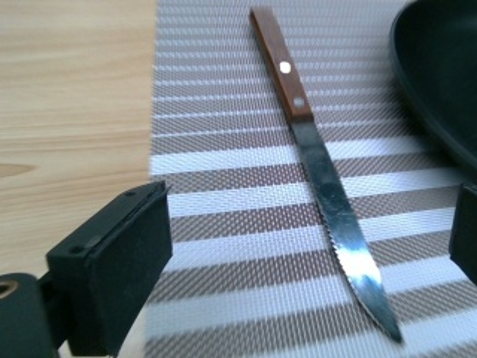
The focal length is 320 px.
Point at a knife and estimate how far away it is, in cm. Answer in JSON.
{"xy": [316, 163], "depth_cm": 15.7}
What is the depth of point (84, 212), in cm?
13.3
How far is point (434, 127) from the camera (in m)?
0.15
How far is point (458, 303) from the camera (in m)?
0.13
